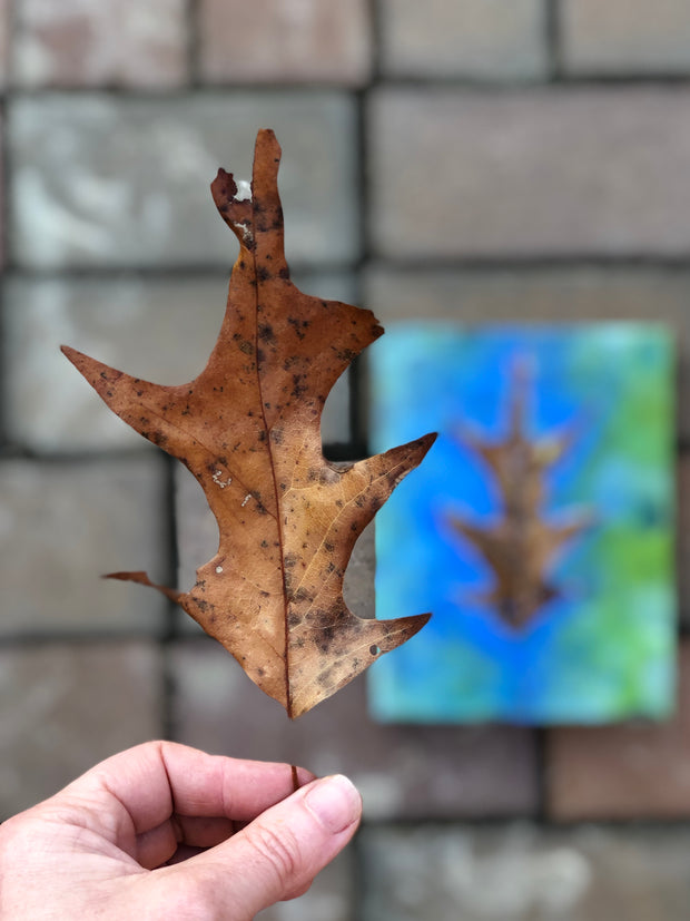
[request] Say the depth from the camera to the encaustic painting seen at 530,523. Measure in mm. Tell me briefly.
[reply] Roughly 602 millimeters from the viewpoint.
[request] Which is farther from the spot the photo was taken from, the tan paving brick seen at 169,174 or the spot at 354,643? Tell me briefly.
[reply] the tan paving brick seen at 169,174
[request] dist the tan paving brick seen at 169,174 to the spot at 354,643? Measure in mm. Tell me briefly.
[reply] Best guess: 386 millimeters.
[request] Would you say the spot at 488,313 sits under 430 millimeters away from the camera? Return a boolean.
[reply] False
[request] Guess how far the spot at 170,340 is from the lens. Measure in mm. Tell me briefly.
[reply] The spot at 170,340 sits about 634 millimeters away.
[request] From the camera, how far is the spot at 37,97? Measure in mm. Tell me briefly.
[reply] It's 634 millimeters away.
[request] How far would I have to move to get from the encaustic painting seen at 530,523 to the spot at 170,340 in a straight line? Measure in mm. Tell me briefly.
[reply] They're about 254 millimeters apart.
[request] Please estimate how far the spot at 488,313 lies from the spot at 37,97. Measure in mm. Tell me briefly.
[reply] Estimated: 320 millimeters.
